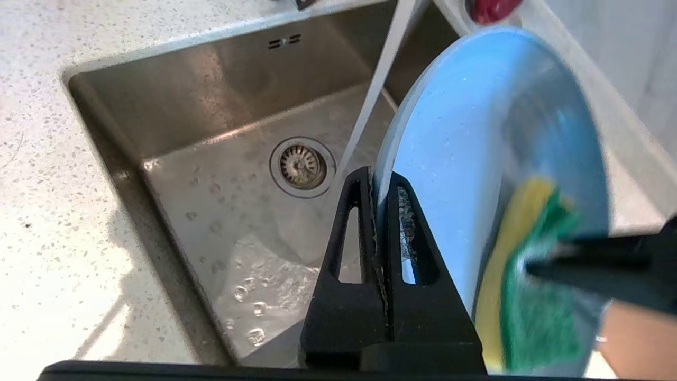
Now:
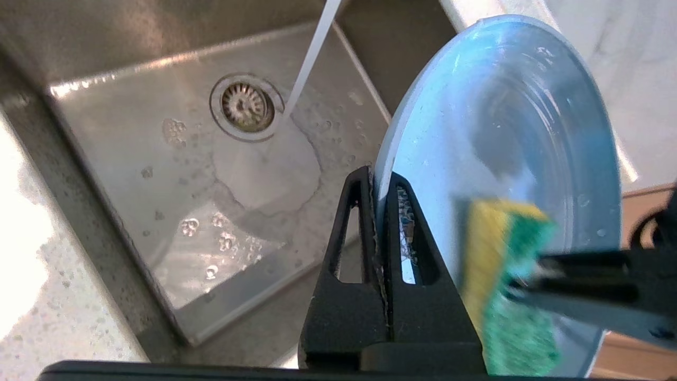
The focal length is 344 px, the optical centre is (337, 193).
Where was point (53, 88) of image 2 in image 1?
[146, 163]
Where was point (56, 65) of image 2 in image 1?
[150, 145]
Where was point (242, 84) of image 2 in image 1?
[297, 146]
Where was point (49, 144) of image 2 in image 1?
[145, 213]
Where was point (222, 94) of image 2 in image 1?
[280, 156]
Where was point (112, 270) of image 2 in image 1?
[192, 323]
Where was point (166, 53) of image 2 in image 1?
[233, 125]
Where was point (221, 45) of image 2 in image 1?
[279, 113]
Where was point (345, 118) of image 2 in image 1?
hidden
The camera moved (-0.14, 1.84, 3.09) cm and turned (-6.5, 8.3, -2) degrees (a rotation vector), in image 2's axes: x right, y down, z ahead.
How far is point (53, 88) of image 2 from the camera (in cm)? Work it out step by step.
In image 1: (146, 163)
Lens distortion: small
Without the rotation = (146, 163) rotated by (6.5, -8.3, 2) degrees = (72, 110)
Shift in y = 110 - 88 = 22 px
Pixels from centre = 110 - 193 = -83 px
Depth = (focal length · move down - pixels from centre · move ahead) / shift = (344 · 1.84 - (-83) · 3.09) / 22 = (632.96 - (-256.47)) / 22 = 889.43 / 22 = 40.4 cm
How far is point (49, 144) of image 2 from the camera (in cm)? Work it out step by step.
In image 1: (145, 213)
Lens distortion: small
Without the rotation = (145, 213) rotated by (6.5, -8.3, 2) degrees = (73, 166)
Shift in x = 73 - 49 = 24 px
Pixels from centre = 73 - 337 = -264 px
Depth = (focal length · move right - pixels from centre · move ahead) / shift = (344 · (-0.14) - (-264) · 3.09) / 24 = (-48.16 - (-815.76)) / 24 = 767.6 / 24 = 32.0 cm
